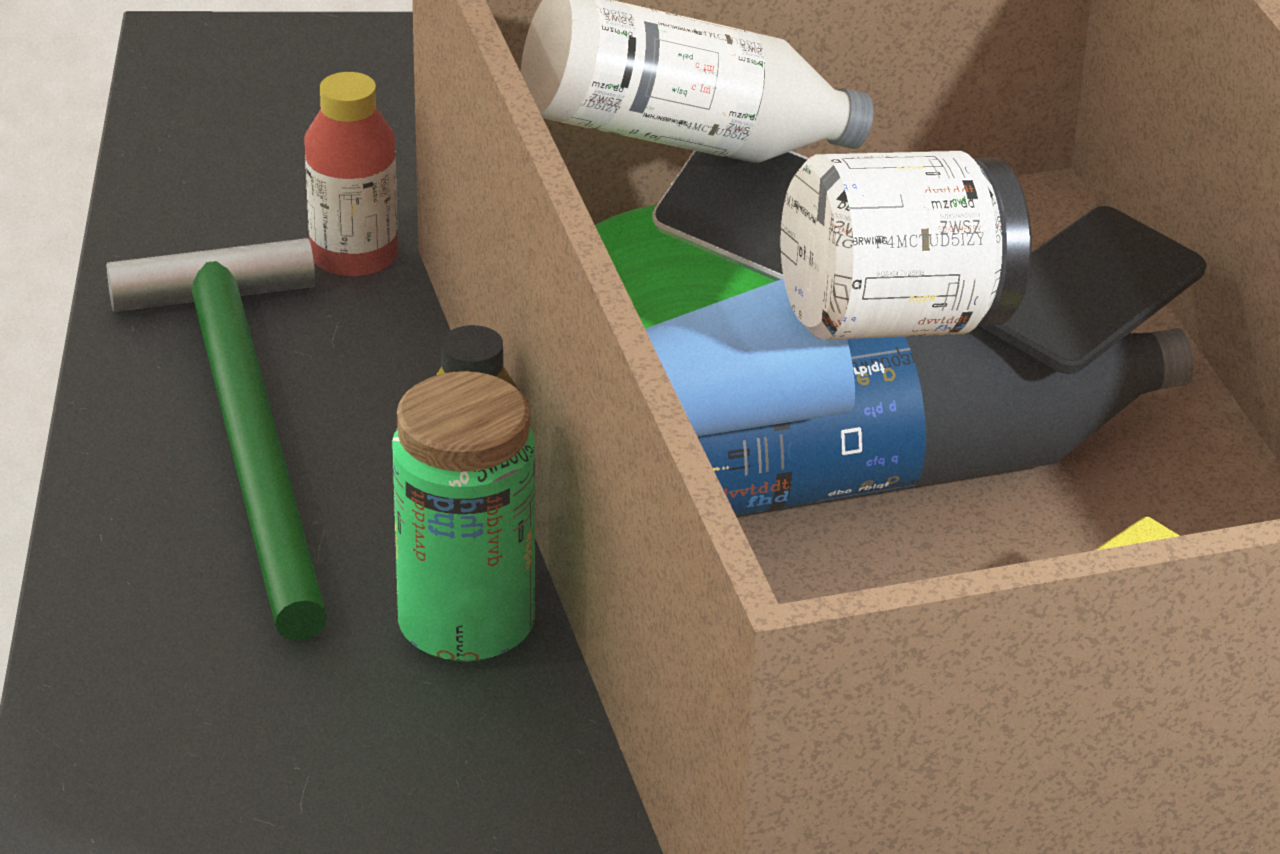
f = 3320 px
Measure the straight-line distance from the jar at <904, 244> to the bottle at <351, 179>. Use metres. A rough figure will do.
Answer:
0.4 meters
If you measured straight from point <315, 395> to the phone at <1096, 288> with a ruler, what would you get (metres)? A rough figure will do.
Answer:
0.4 meters
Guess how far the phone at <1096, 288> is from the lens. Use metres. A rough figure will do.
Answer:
1.7 meters
